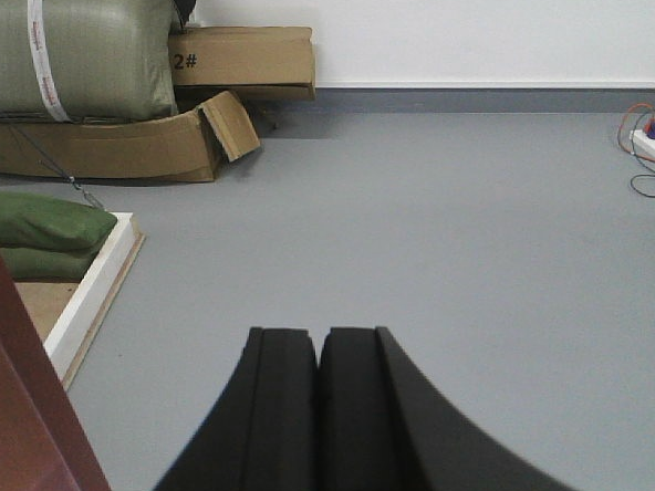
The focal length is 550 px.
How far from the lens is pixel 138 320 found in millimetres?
1394

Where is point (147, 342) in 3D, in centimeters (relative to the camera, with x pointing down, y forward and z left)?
(23.6, 133.9, 43.8)

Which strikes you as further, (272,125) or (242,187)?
(272,125)

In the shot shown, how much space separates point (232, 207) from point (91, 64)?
0.602m

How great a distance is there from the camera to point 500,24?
2070 mm

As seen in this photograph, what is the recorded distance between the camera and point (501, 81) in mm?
2218

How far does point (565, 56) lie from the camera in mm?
2141

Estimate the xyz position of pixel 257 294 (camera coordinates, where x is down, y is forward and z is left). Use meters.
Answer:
(0.132, 1.461, 0.188)

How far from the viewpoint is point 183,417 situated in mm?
1176

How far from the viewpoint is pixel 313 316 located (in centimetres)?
139.5

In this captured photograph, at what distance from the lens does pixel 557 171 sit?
1.923 meters

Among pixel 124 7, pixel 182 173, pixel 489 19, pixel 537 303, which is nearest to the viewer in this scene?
pixel 537 303

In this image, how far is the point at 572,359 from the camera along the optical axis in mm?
1287

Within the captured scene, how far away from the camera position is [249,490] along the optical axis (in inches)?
3.22

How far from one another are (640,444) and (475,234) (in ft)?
2.311

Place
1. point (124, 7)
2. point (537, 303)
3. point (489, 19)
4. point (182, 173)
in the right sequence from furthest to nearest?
point (489, 19) > point (182, 173) > point (124, 7) > point (537, 303)

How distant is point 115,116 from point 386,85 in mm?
1094

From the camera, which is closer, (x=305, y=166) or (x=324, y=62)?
(x=305, y=166)

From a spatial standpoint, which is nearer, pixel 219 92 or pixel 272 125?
pixel 219 92

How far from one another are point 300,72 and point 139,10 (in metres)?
0.552

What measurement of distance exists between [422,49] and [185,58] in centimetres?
91.8

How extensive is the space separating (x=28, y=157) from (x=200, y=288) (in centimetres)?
87.4

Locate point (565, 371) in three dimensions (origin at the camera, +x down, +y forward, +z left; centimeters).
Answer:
(28.3, 126.2, -53.7)
